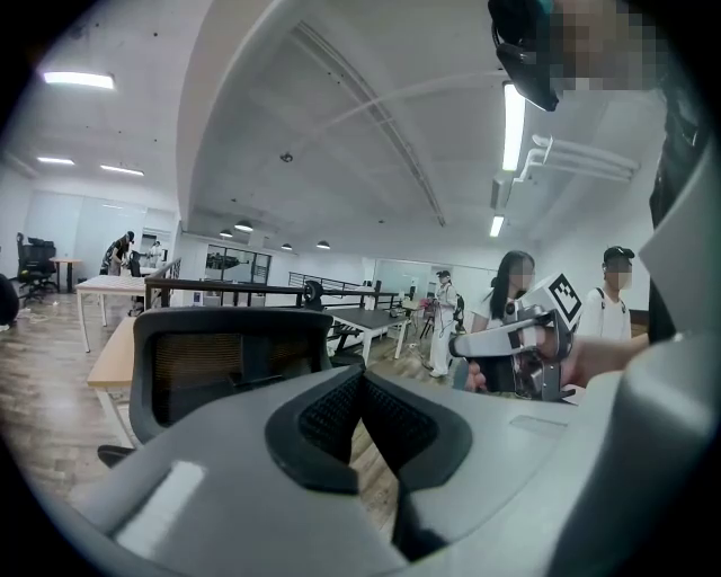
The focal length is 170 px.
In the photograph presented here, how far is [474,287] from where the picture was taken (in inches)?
178.63

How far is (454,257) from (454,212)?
1.439 meters

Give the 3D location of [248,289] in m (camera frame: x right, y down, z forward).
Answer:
(-1.157, 0.032, 1.570)

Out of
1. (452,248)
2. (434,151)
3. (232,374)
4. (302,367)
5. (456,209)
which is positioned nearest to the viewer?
(232,374)

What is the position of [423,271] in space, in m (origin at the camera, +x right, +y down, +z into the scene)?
(2.063, -0.495, 5.399)

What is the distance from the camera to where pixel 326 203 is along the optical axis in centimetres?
489.3

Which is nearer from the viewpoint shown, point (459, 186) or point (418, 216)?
point (459, 186)

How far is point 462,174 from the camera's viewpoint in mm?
2551

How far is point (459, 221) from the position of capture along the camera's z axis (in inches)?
175.35

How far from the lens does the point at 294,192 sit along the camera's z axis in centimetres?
427.0

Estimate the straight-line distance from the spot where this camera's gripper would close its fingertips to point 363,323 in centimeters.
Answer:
196.6

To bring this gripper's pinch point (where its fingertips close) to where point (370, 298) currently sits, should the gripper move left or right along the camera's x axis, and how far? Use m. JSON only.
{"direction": "right", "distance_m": 0.164}

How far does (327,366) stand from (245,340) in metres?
0.187

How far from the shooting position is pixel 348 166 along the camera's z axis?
3067 mm

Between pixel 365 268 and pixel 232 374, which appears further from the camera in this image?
pixel 365 268

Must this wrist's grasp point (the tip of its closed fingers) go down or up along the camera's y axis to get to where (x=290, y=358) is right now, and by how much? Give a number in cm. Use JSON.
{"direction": "down", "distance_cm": 6.1}

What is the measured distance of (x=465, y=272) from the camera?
4.734m

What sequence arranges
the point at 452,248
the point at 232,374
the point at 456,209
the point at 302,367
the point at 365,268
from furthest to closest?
the point at 365,268, the point at 452,248, the point at 456,209, the point at 302,367, the point at 232,374

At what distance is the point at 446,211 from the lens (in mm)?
4092

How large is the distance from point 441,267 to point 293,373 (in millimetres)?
5547

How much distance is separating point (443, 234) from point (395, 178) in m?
2.696

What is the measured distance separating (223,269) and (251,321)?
7.848 meters

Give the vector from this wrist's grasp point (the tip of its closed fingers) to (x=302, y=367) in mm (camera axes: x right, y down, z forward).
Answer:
(-109, 90, 162)

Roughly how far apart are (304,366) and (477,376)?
268 millimetres

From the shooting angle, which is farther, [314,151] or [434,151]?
[314,151]

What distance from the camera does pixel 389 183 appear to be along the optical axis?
11.468 feet

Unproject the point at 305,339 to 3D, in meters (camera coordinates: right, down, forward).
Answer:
(-0.092, 0.091, 0.273)
